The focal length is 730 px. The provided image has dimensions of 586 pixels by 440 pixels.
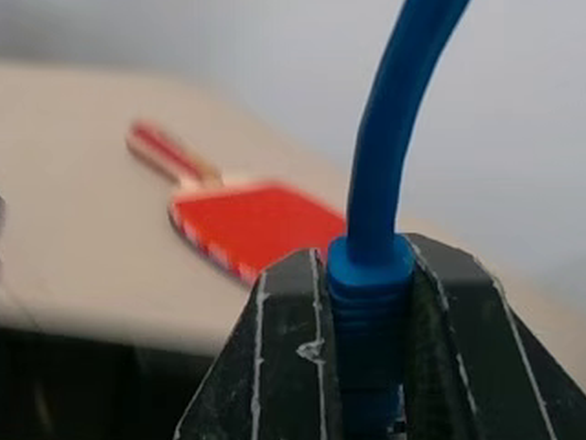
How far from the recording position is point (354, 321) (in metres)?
0.086

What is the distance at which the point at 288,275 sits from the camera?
8.3cm

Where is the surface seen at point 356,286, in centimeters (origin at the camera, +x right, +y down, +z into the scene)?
(0.7, 0.8, 8.4)

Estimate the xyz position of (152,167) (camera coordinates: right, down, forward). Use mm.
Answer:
(-107, -40, 553)

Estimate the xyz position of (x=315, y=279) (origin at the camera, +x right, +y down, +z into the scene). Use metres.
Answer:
(0.003, 0.007, 0.082)

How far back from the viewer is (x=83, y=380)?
0.128 meters

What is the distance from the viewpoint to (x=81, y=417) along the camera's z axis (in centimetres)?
12.9

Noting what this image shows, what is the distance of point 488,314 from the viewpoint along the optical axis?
0.246 feet

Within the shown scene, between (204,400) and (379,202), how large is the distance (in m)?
0.029

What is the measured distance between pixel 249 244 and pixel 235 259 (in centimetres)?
2.5

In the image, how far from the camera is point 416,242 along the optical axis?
88 millimetres

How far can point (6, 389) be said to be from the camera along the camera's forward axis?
0.411 feet

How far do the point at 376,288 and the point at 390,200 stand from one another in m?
0.011

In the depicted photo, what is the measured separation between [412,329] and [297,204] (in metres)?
0.458

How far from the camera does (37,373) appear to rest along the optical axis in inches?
4.96

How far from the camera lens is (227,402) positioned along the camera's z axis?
0.217ft
